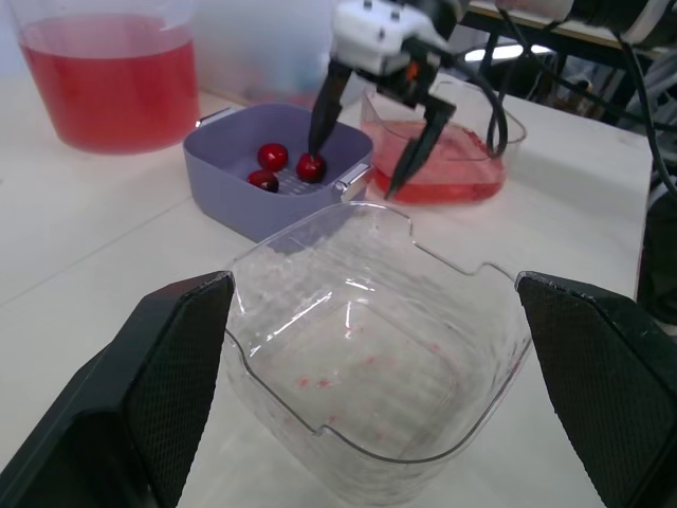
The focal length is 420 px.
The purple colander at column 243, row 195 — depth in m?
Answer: It's about 0.330 m away.
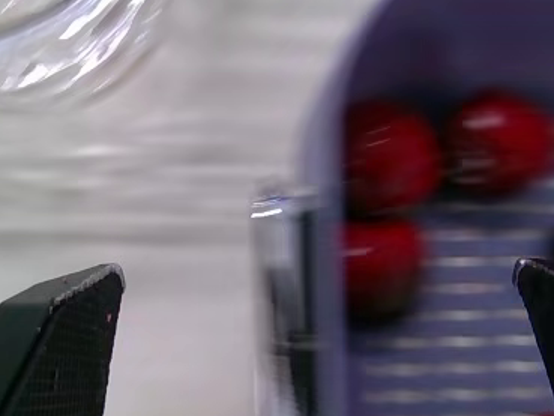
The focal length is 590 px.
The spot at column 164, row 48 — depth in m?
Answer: It's about 0.159 m away.
